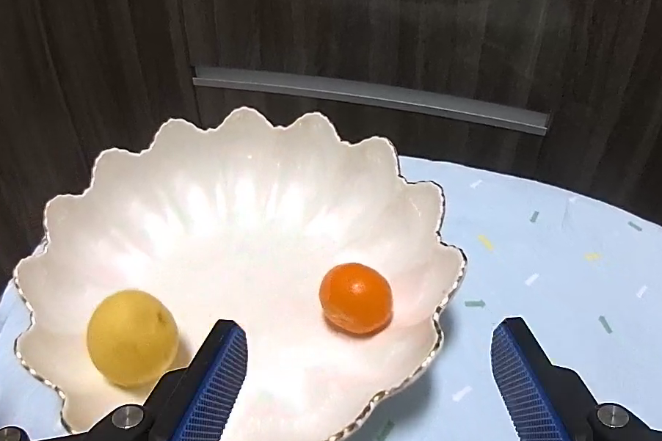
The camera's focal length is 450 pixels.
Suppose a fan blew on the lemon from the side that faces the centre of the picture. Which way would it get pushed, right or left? left
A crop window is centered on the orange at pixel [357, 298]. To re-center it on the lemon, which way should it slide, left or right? left
